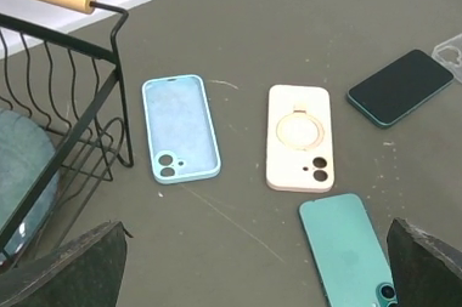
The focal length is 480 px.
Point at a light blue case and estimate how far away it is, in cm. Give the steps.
Pixel: (179, 125)
Opposite edges: (148, 133), (211, 124)
Apparent span = √((211 − 148)² + (133 − 124)²) = 64 px
Real span ≈ 7.6 cm
Distance from the camera = focal length × real span / apparent span = 480 × 7.6 / 64 = 57.0 cm
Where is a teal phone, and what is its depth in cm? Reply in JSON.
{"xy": [349, 256], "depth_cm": 48.1}
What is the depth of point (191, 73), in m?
0.62
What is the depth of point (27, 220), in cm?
44.2
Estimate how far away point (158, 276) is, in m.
0.47
